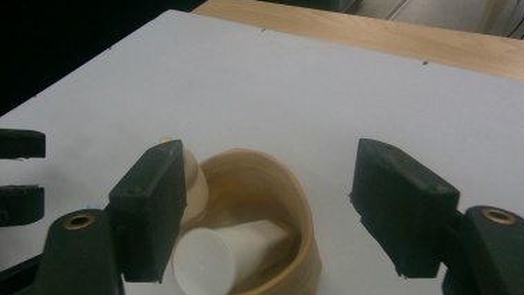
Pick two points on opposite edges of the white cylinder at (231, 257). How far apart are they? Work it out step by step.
Physical span ≈ 2.2 cm
Edges: (212, 230), (246, 277)
Apparent span = sqrt((246 - 212)^2 + (277 - 230)^2) = 58 px
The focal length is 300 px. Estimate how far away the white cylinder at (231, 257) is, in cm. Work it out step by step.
Depth = focal length * physical span / apparent span = 300 * 2.2 / 58 = 11.4 cm
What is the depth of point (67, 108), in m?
0.364
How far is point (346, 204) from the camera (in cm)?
21.2
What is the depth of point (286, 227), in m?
0.158
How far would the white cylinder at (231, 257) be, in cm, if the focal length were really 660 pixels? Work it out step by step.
Depth = focal length * physical span / apparent span = 660 * 2.2 / 58 = 25.0 cm
